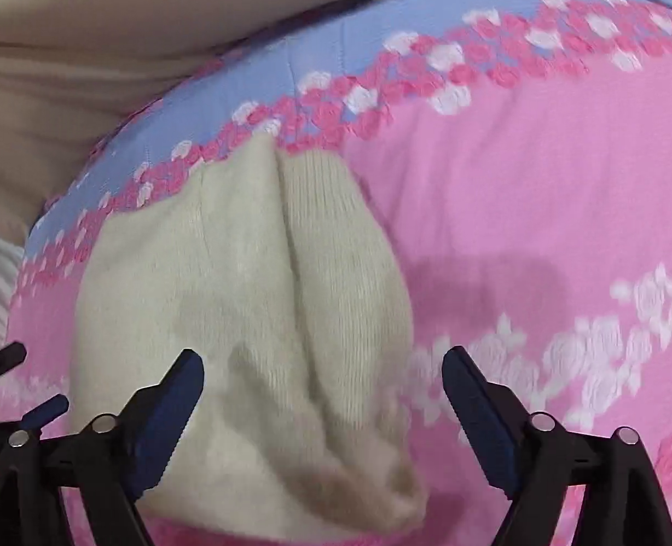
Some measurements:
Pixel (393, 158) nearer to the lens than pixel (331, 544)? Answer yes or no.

No.

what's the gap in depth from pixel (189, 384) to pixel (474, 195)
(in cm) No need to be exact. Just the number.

8

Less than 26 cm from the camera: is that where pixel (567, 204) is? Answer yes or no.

Yes.

